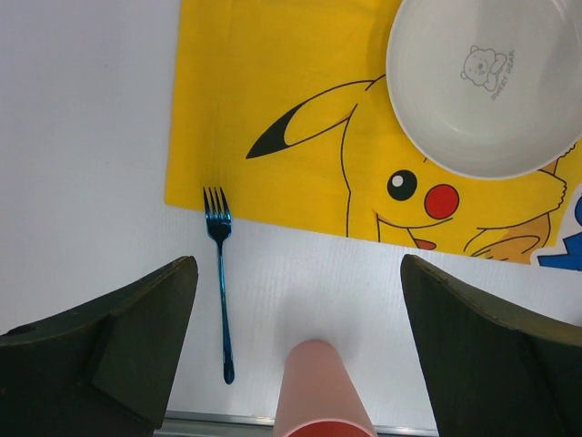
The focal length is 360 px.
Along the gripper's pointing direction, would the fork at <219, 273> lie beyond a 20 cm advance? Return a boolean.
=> false
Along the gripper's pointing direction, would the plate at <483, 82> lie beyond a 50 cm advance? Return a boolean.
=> false
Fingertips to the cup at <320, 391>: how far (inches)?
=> 7.0 in from the fingertips.
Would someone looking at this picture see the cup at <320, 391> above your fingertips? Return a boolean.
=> False.
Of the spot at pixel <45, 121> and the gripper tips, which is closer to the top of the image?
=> The spot at pixel <45, 121> is nearer the top of the image than the gripper tips.
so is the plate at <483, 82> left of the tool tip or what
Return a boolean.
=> false
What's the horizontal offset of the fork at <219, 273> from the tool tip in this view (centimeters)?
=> 7.8 cm to the left, more or less.
